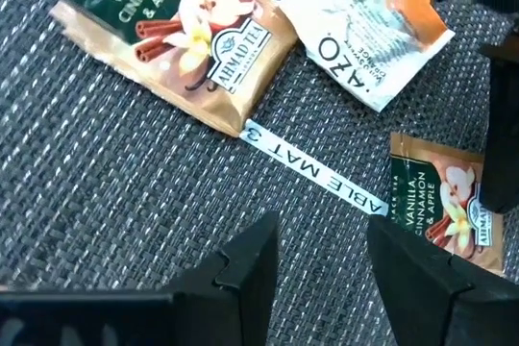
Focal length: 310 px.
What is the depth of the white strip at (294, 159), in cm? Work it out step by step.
Actual size ≈ 8.1 cm
Edge pixels: (245, 129), (385, 215)
Size in the image = √((385 − 245)² + (215 − 129)²) = 164 px
Depth = focal length × actual size / size in the image = 310 × 8.1 / 164 = 15.3 cm
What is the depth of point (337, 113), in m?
0.154
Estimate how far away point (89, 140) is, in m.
0.117
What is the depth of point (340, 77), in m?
0.148
